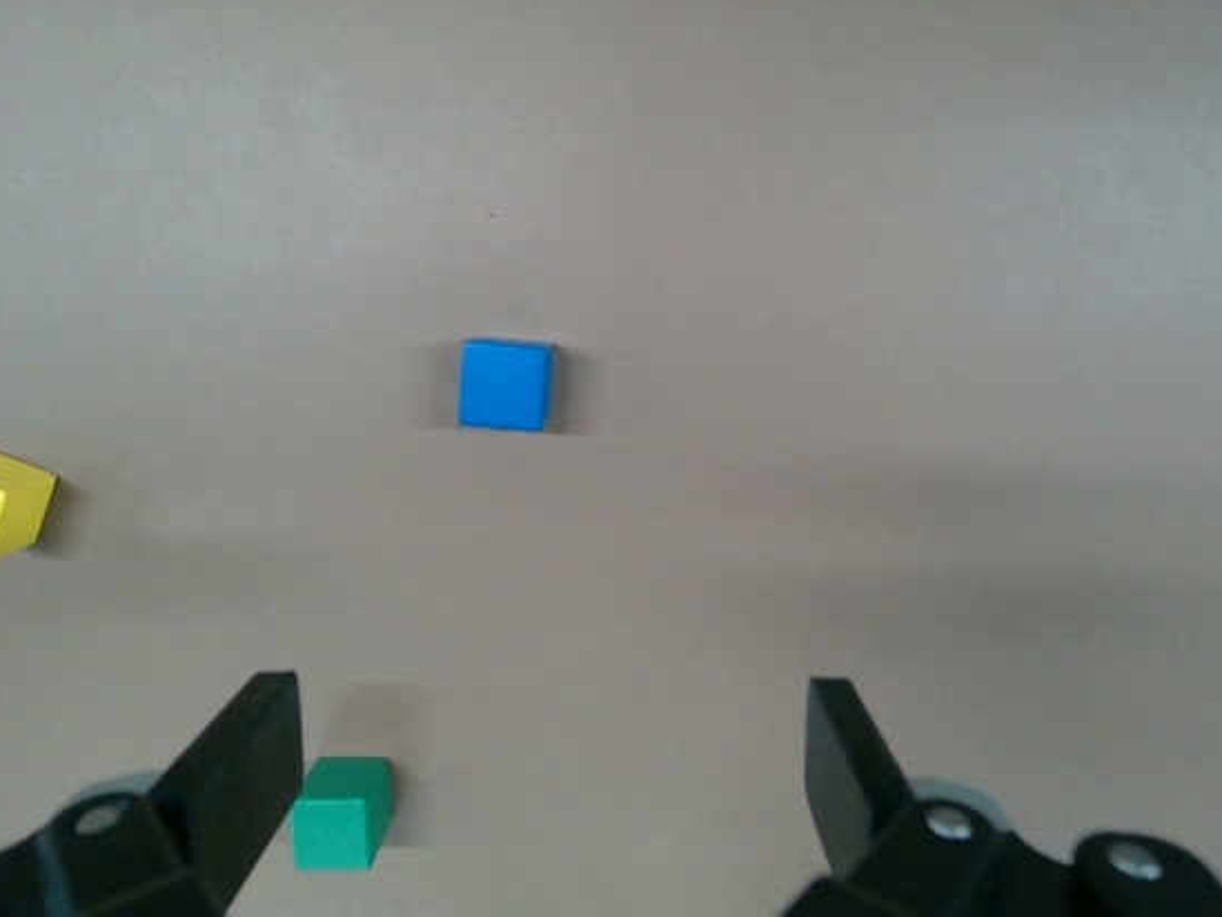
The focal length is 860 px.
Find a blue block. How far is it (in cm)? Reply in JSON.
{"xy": [508, 377], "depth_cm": 50.0}
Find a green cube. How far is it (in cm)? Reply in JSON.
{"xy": [343, 804], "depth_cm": 53.4}
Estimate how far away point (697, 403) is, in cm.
55.1
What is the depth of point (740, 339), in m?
0.546
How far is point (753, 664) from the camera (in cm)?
57.0
